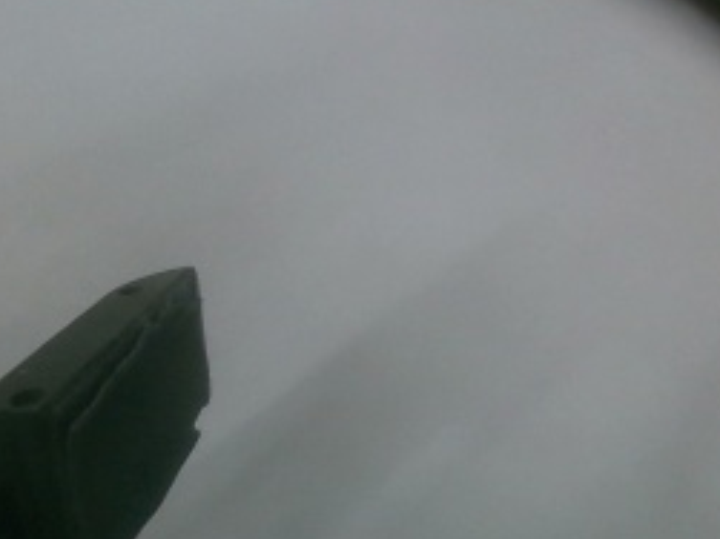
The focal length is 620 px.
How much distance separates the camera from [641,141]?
18.9 centimetres

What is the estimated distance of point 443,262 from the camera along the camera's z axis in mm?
162

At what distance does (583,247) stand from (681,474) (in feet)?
0.20

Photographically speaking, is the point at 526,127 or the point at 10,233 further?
the point at 526,127

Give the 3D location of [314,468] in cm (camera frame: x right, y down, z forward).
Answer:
(-1.0, 4.3, 13.6)

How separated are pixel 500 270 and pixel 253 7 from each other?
0.12 m

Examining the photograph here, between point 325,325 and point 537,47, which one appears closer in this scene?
point 325,325

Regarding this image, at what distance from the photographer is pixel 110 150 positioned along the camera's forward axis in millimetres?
168

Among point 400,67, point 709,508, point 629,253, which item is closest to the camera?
point 709,508

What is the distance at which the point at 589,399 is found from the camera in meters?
0.15

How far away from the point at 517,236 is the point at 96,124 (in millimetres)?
117

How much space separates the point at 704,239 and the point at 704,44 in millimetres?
87

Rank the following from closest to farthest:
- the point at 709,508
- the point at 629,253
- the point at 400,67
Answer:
the point at 709,508, the point at 629,253, the point at 400,67

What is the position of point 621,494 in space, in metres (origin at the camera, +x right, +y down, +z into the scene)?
(0.060, 0.052, 0.139)

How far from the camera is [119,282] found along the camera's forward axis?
15.1cm

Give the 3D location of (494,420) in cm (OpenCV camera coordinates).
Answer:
(3.2, 3.5, 14.4)

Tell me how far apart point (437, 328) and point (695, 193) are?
0.10 meters

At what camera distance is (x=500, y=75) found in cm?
19.6

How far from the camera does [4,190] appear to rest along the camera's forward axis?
0.16 meters

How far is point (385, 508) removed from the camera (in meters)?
0.13

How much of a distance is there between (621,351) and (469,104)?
8.6 cm

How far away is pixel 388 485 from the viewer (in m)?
0.14
